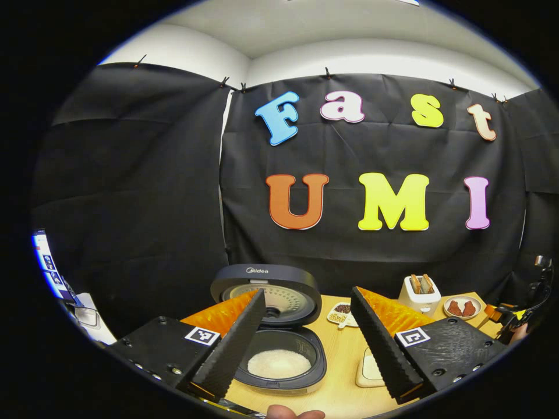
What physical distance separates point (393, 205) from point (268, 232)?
0.61 m

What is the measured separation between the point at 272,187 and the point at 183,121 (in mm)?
630

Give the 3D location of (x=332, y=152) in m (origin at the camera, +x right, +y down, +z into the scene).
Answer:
(0.237, -0.300, 0.793)

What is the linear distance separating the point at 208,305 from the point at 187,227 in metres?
0.51

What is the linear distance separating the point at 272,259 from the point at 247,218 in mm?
270

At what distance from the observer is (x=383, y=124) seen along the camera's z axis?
26.87 inches

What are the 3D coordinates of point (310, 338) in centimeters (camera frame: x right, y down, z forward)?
(5.2, 34.3, 33.2)

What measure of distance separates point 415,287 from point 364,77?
1.15 metres

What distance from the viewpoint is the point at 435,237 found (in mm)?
592

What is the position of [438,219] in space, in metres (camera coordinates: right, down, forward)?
(0.685, 0.050, 0.587)

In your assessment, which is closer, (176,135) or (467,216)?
(467,216)

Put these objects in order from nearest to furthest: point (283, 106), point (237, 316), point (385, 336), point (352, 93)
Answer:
point (385, 336) < point (237, 316) < point (352, 93) < point (283, 106)

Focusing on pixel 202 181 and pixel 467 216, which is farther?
pixel 202 181

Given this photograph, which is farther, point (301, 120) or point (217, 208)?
point (217, 208)

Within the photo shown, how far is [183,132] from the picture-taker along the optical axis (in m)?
0.77

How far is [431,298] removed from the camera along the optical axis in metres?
0.36

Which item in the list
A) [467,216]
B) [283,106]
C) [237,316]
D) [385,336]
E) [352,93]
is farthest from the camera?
[283,106]

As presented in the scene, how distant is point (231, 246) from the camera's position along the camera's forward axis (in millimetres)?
1005

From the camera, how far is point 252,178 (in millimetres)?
946

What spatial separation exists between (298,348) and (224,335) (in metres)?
0.41

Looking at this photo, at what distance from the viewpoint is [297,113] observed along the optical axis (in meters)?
0.84

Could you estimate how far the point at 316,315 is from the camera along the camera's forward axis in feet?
1.06

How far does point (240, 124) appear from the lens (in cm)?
96.6
